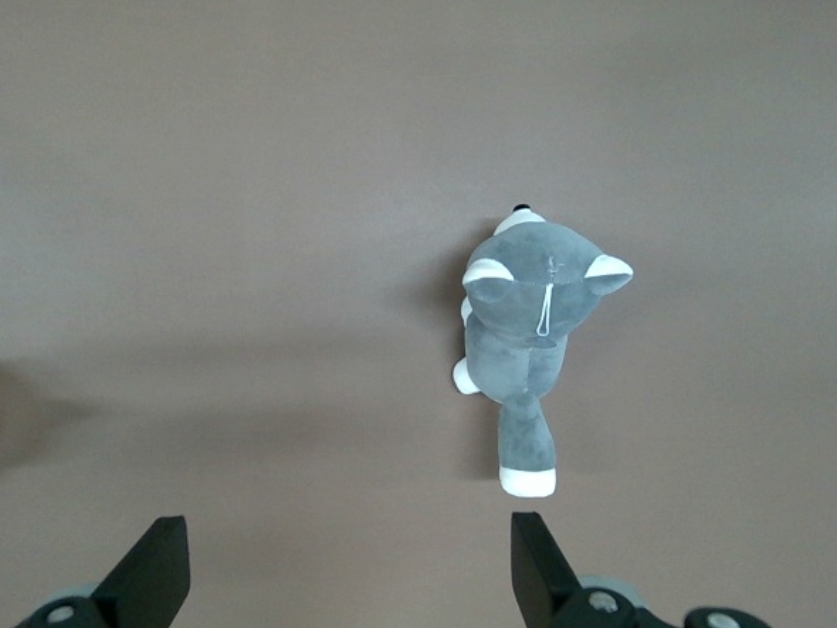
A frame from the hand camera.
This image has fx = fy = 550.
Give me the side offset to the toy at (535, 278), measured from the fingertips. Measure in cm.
right 13.5 centimetres
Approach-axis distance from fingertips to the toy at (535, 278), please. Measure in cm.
about 29.2 centimetres
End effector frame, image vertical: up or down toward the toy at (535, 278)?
up
